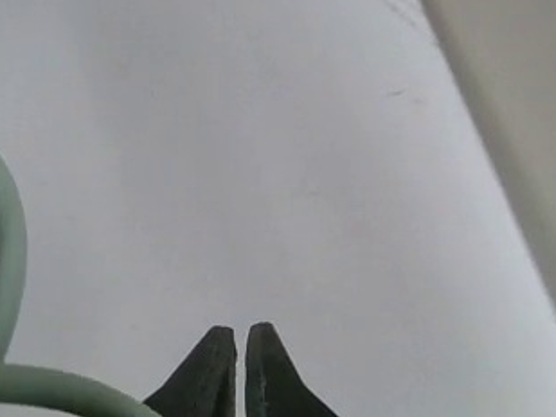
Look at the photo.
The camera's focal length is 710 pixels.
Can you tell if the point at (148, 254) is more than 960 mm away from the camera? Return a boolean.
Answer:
False
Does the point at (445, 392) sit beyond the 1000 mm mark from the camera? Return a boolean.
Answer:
False
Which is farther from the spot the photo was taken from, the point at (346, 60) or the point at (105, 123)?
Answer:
point at (346, 60)
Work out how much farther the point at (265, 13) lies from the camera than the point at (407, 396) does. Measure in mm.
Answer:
125
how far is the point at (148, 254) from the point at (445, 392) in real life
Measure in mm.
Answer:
234
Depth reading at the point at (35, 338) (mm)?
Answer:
442
